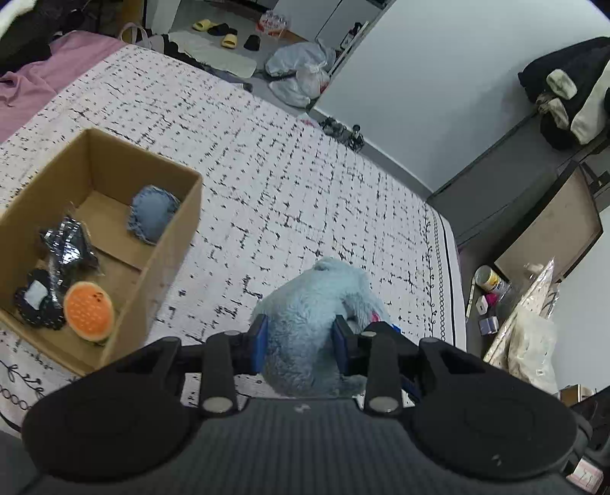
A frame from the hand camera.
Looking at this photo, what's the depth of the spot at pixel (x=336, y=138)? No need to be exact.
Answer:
~137 cm
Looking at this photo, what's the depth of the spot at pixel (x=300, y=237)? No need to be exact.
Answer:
~40 cm
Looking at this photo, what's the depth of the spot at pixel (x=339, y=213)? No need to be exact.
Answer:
~47 cm
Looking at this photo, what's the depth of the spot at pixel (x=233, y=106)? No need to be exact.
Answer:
~48 cm
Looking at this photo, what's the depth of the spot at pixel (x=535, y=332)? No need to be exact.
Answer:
~50 cm
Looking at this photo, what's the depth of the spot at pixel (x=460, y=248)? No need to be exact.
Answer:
~72 cm
